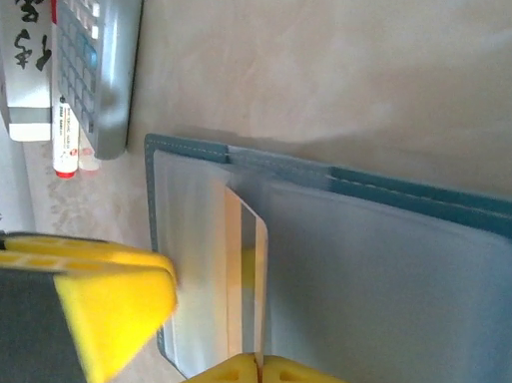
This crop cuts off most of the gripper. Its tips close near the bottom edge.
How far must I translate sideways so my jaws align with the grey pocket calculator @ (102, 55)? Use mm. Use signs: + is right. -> -64
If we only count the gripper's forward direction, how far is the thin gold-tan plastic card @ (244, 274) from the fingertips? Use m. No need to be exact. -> 0.03
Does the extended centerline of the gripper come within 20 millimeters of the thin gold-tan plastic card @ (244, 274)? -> yes
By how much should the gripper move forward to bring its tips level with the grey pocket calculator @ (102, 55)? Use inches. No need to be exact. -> 4
